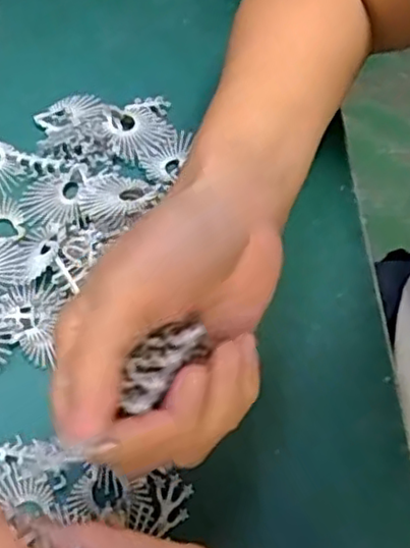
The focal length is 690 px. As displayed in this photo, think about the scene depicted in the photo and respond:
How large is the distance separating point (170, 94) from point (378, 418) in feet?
0.798

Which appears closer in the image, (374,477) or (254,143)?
(254,143)

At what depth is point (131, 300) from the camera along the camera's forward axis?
0.714 ft

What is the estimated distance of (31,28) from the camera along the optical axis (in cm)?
48.6

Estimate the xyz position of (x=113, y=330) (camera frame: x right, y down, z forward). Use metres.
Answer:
(-0.029, 0.018, 0.216)

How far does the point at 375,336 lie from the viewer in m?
0.372

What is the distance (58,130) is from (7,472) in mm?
209

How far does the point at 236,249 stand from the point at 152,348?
0.153ft

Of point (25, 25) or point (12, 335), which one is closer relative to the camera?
point (12, 335)

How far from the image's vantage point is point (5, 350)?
0.351 meters

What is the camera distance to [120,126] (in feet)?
1.405

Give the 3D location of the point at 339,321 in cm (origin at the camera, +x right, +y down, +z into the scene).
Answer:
(7.2, 2.5, 37.7)

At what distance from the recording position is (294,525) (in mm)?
322

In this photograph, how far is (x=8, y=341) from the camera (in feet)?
1.160

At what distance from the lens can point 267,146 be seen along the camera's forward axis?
28.4cm

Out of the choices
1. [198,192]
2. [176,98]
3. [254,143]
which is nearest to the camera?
[198,192]

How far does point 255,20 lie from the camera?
0.347 m

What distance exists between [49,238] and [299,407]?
0.532 feet

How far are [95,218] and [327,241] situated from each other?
0.135 meters

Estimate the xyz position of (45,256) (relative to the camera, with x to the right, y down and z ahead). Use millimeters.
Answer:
(-87, -10, 370)

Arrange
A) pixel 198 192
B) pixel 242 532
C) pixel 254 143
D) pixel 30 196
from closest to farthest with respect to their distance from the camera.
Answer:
pixel 198 192 < pixel 254 143 < pixel 242 532 < pixel 30 196

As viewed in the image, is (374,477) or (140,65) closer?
(374,477)

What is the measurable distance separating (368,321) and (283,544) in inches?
4.90
